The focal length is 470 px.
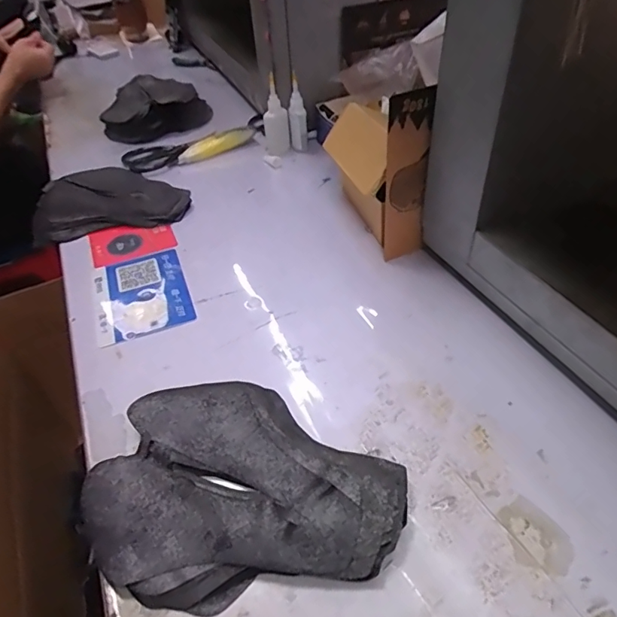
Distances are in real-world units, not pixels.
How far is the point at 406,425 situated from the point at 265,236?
38.2 cm

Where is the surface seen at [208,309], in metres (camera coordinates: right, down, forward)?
(-0.126, 0.001, 0.602)

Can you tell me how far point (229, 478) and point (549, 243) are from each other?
0.40m

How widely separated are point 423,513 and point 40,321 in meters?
0.93

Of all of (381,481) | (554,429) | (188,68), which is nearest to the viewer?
(381,481)

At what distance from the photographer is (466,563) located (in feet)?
1.22

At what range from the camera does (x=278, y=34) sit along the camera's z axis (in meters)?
0.79

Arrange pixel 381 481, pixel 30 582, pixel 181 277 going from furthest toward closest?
pixel 30 582 → pixel 181 277 → pixel 381 481

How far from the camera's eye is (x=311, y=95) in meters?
0.85

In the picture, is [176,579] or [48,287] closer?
[176,579]

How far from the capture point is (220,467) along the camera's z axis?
433 mm

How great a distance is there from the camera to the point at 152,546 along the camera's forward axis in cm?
38.2

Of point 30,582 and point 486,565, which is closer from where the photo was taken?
point 486,565

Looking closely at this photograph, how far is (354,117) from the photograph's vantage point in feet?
2.35

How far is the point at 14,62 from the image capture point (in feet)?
4.08

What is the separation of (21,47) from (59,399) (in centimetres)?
88.7

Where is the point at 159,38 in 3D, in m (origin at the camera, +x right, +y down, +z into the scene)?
(-0.472, -0.856, 1.507)

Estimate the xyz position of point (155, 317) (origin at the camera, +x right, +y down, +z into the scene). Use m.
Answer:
(-0.192, 0.012, 0.596)

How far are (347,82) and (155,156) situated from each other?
38.0 cm

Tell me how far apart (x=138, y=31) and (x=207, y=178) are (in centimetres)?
94.0

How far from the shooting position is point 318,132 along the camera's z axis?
2.955ft

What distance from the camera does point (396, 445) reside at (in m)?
0.45

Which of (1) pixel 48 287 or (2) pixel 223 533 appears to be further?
(1) pixel 48 287
